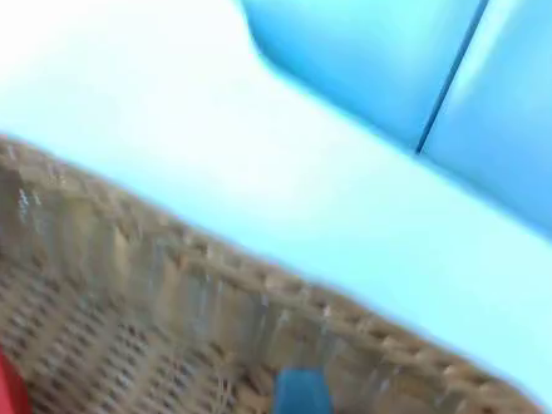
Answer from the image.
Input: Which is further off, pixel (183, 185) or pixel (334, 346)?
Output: pixel (183, 185)
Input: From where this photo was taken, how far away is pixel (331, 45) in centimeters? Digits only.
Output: 41.6
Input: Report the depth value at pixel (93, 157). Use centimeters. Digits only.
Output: 38.3
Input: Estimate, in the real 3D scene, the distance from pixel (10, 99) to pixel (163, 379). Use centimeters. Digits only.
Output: 17.3
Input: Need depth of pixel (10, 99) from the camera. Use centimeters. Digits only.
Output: 39.6
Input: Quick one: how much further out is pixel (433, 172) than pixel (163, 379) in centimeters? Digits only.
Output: 5.9
